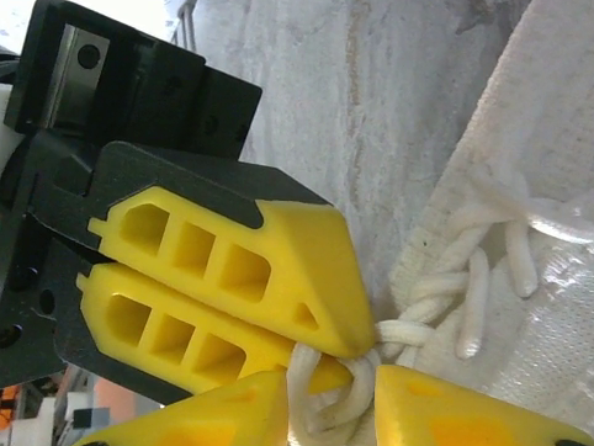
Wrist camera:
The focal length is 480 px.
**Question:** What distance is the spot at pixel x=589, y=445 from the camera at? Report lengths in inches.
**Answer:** The depth of the spot at pixel x=589, y=445 is 2.4in.

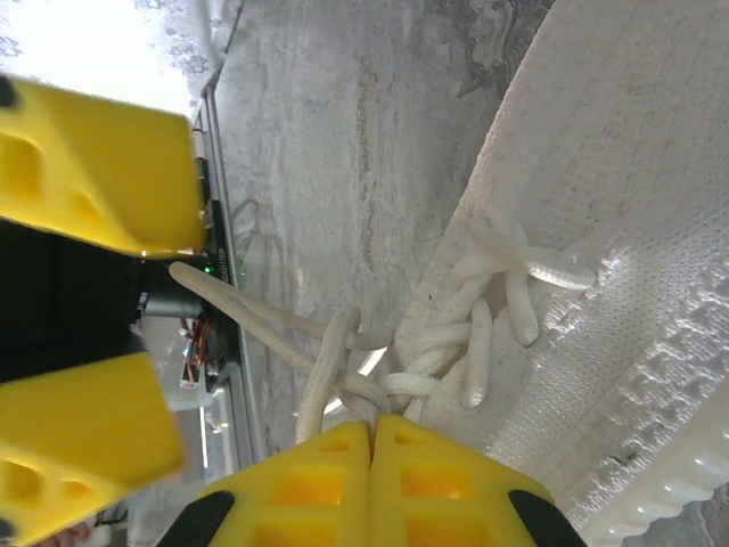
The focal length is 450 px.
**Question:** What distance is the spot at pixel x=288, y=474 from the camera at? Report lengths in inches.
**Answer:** The depth of the spot at pixel x=288, y=474 is 2.8in.

